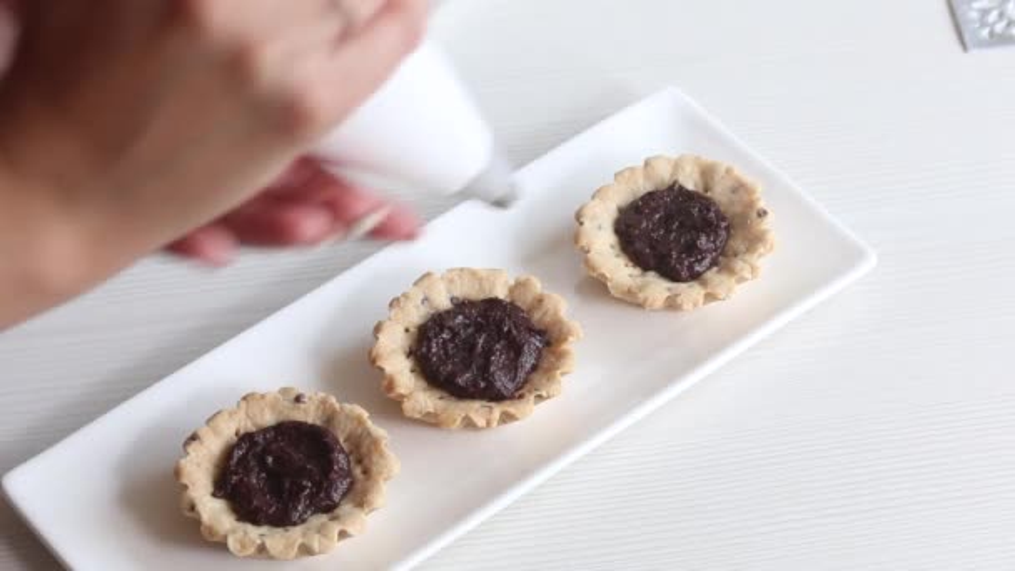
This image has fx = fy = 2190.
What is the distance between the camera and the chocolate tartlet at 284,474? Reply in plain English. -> Estimated at 75.6 centimeters.
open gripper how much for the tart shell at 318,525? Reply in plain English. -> Best guess: 7.4 centimeters.
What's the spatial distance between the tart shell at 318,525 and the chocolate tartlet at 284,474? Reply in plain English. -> 2.3 centimeters or so.
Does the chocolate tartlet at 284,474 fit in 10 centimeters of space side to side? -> Yes
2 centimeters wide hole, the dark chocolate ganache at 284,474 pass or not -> No
